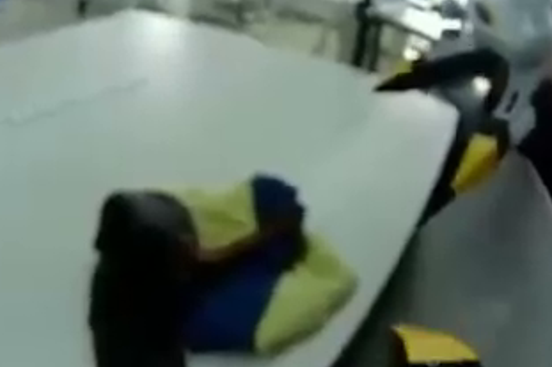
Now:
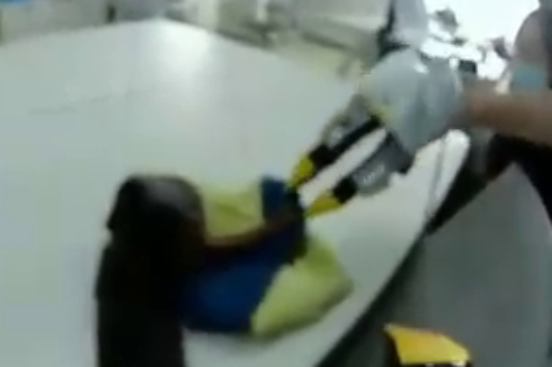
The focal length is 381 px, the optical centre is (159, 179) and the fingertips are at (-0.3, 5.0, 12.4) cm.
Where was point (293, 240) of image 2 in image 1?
[291, 243]
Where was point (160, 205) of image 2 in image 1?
[147, 226]
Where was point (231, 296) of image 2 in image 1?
[231, 311]
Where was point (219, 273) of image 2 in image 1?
[216, 287]
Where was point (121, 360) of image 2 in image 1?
out of view
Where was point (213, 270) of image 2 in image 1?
[211, 283]
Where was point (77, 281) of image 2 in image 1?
[70, 307]
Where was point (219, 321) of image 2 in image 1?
[221, 339]
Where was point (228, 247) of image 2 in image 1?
[222, 259]
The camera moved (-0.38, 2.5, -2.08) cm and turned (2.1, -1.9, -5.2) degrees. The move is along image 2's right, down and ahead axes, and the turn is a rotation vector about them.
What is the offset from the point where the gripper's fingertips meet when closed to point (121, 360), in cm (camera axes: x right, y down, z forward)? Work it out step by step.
Same point in image 1: out of view, so can't triangulate
Estimated depth ≈ 26.2 cm
Right of the camera ≈ -2.8 cm
Down from the camera ≈ 13.6 cm
Offset = (right, down, depth) - fingertips = (-2.8, 13.6, 26.2) - (-0.3, 5.0, 12.4) = (-2.5, 8.6, 13.8) cm
Between the fingers? no
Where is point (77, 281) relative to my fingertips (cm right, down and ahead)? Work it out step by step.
Same point in image 1: (70, 307)
Lens distortion: too large to triangulate
Estimated depth ≈ 34.2 cm
Right of the camera ≈ -7.7 cm
Down from the camera ≈ 9.5 cm
Offset = (right, down, depth) - fingertips = (-7.7, 9.5, 34.2) - (-0.3, 5.0, 12.4) = (-7.4, 4.5, 21.8) cm
Between the fingers? no
